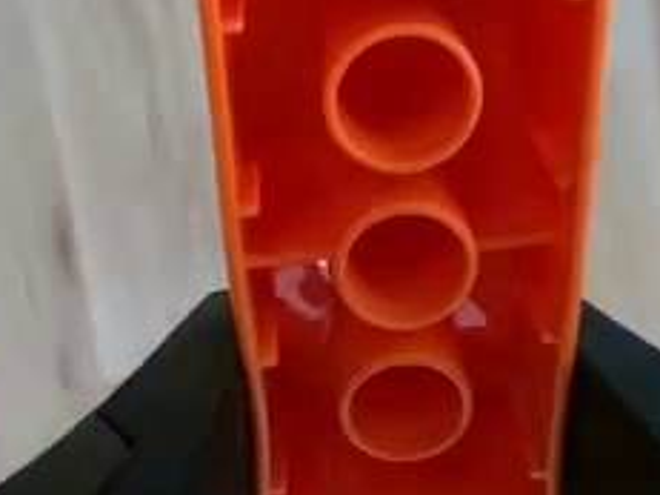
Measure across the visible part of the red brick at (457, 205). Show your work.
Actual size ≈ 3.1 cm
Edge pixels: (225, 219), (590, 198)
Size in pixels = sqrt((590 - 225)^2 + (219 - 198)^2) = 366 px
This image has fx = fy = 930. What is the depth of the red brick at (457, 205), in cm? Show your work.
Distance = focal length * actual size / size in pixels = 930 * 3.1 / 366 = 7.9 cm
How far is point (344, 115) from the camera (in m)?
0.079
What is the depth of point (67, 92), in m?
0.271
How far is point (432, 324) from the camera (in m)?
0.091
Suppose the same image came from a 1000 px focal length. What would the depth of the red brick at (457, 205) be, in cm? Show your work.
Distance = focal length * actual size / size in pixels = 1000 * 3.1 / 366 = 8.5 cm
